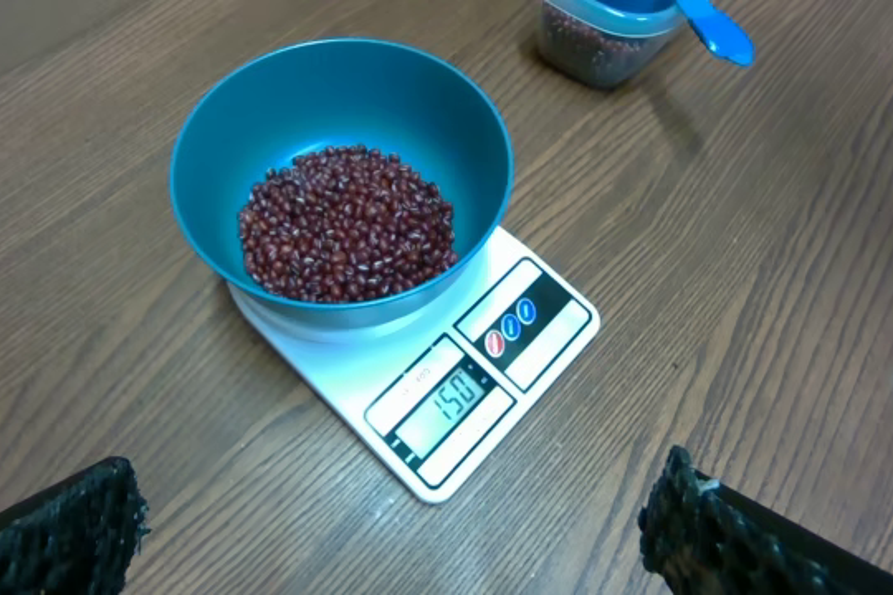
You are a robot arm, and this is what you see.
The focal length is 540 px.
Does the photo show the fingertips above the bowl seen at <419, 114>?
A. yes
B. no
B
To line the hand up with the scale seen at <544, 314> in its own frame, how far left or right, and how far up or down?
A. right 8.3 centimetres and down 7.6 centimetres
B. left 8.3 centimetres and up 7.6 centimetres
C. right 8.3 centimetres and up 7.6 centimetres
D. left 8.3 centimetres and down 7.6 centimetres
A
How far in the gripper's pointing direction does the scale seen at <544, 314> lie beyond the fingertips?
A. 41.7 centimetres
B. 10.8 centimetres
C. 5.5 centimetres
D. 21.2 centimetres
D
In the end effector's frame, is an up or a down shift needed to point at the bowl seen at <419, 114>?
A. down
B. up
B
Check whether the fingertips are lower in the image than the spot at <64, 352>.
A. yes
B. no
A
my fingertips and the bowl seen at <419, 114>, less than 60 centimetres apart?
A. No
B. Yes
B
